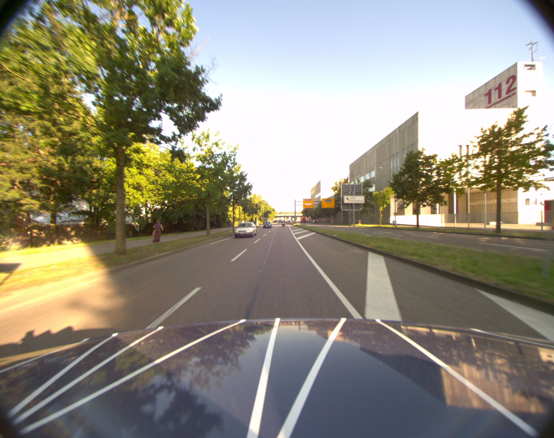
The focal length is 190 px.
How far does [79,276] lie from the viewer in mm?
5665

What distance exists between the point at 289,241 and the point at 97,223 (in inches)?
824

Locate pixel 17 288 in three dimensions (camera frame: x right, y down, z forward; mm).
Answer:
(-6284, 1630, 4695)

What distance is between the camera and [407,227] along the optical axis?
33640 millimetres

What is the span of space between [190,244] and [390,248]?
1166 cm

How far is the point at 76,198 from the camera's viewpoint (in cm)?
1731

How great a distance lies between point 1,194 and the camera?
397 inches

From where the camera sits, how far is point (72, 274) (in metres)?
5.96

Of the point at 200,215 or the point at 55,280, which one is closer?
the point at 55,280

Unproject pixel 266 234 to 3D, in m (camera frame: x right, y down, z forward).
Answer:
(-1.28, 1.50, 21.90)

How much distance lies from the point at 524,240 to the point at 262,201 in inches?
1854

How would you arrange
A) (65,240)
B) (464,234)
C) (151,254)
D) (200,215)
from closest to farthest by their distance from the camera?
(151,254) < (65,240) < (464,234) < (200,215)

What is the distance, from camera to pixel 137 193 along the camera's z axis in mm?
20354

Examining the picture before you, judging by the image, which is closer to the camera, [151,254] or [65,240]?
[151,254]

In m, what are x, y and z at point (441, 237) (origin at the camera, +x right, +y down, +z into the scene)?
(13.39, 1.37, 15.98)

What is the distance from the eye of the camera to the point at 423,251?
833 centimetres

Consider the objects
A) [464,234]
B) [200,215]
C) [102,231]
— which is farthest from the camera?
[200,215]

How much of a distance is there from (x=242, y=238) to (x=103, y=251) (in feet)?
32.4

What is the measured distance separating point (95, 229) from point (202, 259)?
19.0 metres

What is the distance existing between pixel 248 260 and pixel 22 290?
592 centimetres

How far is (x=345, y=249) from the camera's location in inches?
408

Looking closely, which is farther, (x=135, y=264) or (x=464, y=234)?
(x=464, y=234)

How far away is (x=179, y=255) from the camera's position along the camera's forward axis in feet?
31.8
